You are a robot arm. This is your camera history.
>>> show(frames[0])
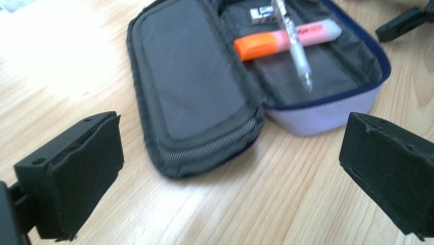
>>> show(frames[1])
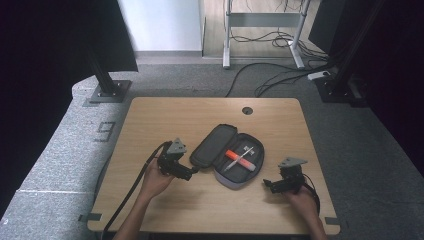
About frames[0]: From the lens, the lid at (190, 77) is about 208 mm away.
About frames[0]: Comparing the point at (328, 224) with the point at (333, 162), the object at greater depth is the point at (333, 162).
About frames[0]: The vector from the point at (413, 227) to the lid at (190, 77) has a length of 182 mm.
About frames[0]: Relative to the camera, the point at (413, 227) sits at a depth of 63 mm.
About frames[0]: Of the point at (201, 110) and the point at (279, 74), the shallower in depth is the point at (201, 110).
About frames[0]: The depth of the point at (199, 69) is 209 mm.
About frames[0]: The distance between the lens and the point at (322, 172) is 186 mm.
